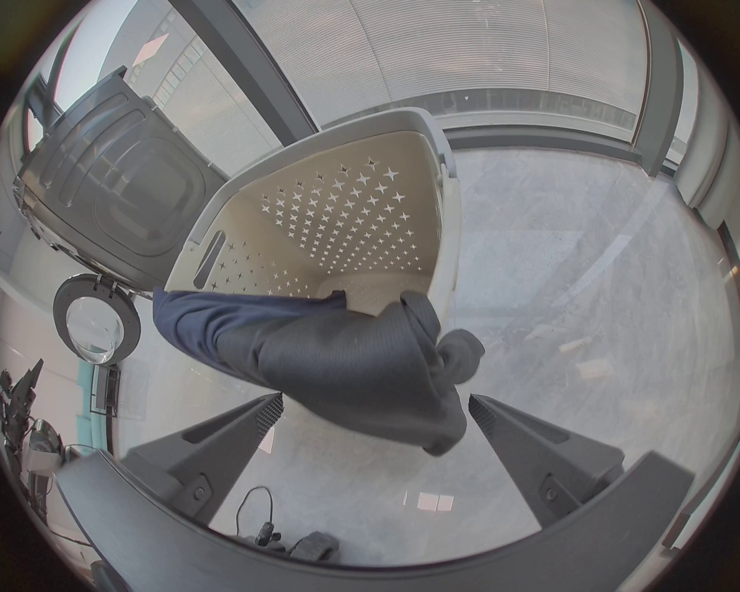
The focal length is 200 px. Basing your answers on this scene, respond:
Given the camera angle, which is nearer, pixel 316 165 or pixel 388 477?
pixel 316 165

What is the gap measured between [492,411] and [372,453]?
390 mm

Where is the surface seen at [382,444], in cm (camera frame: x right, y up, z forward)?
(2.5, -30.7, 35.0)

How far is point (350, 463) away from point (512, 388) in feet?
1.21

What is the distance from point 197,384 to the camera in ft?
2.06

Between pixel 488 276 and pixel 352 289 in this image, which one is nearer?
pixel 488 276

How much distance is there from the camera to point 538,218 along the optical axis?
42.0cm

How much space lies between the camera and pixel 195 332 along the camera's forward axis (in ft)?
0.53

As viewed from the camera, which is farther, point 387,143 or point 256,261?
point 256,261

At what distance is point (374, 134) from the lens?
7.44 inches

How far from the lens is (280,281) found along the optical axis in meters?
0.43

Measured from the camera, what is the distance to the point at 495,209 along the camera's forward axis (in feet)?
1.57

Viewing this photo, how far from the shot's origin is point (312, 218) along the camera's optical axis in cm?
34.7

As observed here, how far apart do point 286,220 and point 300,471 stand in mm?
576

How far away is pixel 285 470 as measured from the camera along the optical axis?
15.06 inches

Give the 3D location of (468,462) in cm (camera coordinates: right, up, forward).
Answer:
(18.5, -31.4, 28.1)

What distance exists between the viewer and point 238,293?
340 millimetres

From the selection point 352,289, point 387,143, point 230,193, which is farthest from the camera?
point 352,289

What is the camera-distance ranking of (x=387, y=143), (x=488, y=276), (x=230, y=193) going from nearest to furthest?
(x=387, y=143) < (x=230, y=193) < (x=488, y=276)

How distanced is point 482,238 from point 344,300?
1.267 feet

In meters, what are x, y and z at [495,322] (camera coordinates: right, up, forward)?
(0.262, -0.058, 0.373)

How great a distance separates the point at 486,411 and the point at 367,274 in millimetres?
448

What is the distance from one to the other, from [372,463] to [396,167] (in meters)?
0.52
